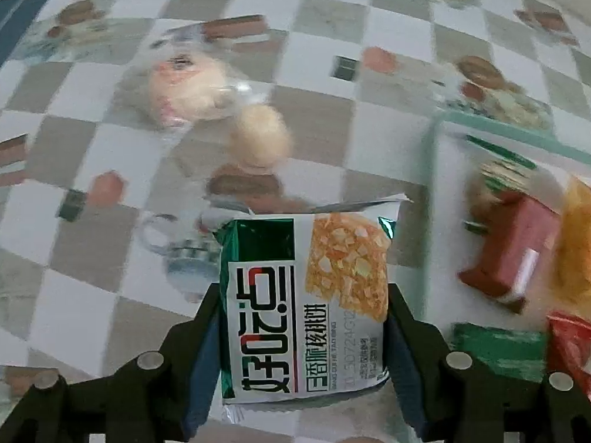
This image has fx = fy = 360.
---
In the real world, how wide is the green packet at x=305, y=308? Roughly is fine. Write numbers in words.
forty-eight millimetres
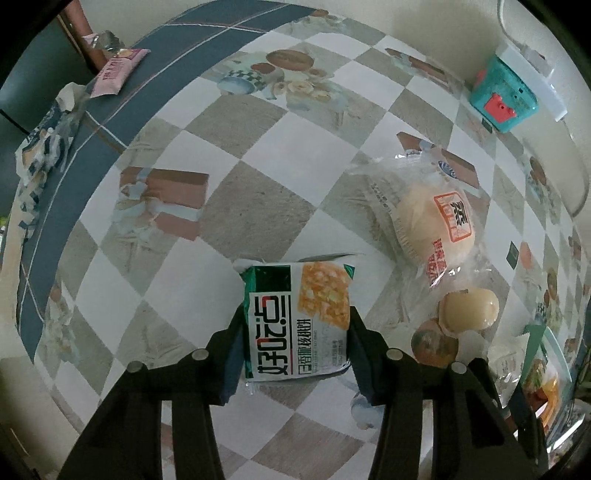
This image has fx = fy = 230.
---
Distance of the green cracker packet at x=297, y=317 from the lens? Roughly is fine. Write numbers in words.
ninety-nine millimetres
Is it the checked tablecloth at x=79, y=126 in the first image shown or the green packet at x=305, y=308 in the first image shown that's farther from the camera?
the checked tablecloth
